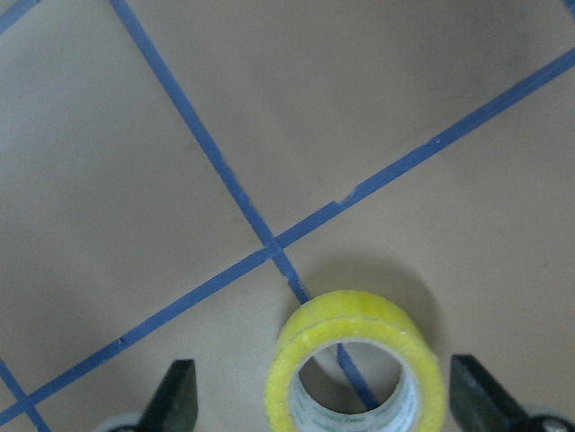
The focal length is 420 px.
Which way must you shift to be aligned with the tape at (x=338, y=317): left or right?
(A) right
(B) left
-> A
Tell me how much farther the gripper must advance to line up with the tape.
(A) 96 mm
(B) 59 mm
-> A
